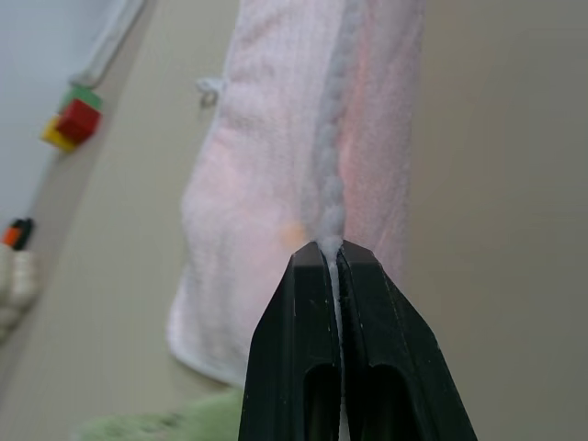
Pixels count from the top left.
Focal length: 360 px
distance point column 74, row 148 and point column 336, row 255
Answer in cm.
58.1
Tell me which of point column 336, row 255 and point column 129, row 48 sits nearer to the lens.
point column 336, row 255
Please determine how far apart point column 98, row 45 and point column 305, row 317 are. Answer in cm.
70.0
